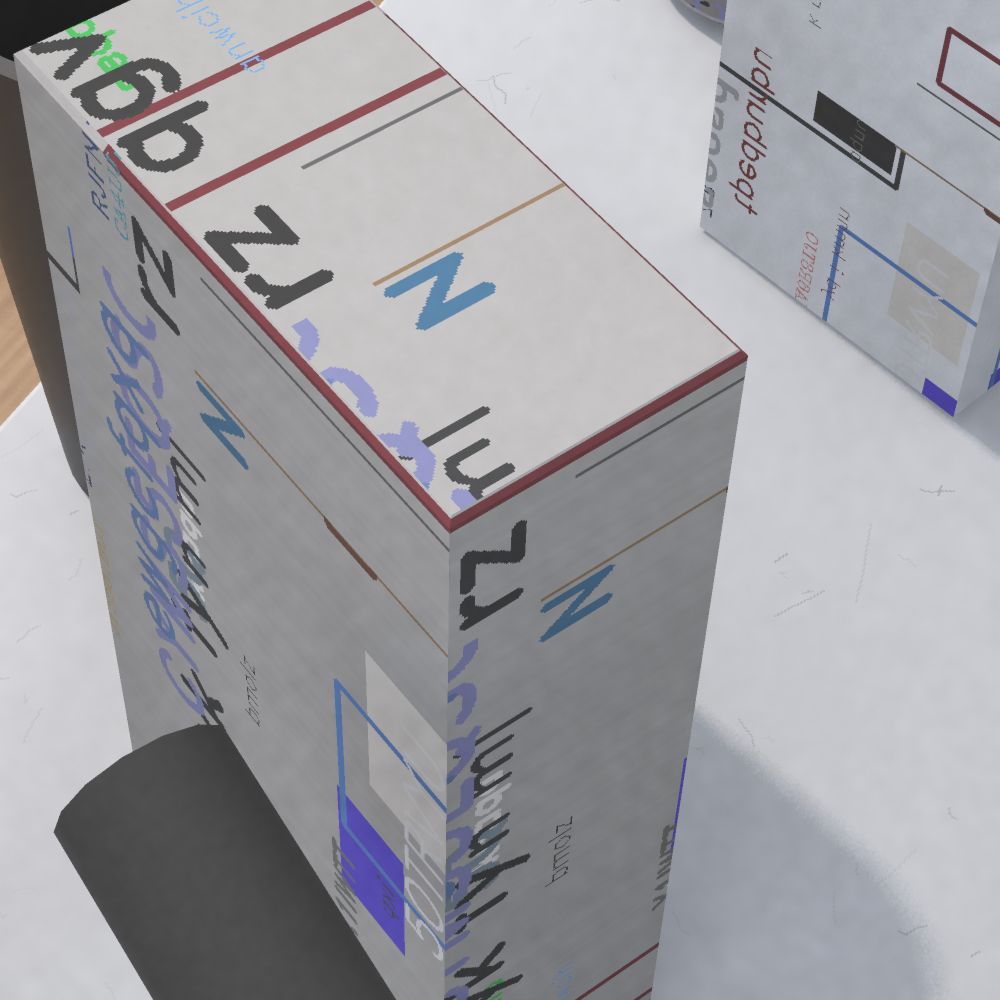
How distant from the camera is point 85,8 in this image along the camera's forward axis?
0.41 m

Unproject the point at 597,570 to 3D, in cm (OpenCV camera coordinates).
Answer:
(1.1, 0.8, 27.8)

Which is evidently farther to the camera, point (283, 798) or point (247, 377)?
point (283, 798)

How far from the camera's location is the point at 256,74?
0.952 ft

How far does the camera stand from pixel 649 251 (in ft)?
1.60

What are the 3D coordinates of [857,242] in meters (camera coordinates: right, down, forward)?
(0.064, -0.046, 0.456)

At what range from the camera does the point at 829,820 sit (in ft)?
1.35

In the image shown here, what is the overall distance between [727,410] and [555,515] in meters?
0.02

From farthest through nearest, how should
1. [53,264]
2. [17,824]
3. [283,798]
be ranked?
1. [17,824]
2. [283,798]
3. [53,264]

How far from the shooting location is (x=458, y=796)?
0.966 feet

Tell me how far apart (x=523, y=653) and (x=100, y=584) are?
17.2 centimetres

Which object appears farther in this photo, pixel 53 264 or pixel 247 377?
pixel 53 264

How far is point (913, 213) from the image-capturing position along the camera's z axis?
1.443 ft

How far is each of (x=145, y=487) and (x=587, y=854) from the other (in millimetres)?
75

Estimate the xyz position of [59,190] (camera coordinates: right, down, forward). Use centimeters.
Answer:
(-5.2, -3.7, 30.3)

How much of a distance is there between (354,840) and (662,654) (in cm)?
5.4

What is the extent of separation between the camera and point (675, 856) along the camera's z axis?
40.7 cm

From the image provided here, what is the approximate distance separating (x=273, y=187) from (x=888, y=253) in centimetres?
19.6

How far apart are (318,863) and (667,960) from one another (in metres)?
0.07

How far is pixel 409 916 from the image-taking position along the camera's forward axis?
0.33 meters

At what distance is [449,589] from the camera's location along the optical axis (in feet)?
0.85

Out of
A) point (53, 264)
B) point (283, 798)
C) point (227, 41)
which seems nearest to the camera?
point (227, 41)
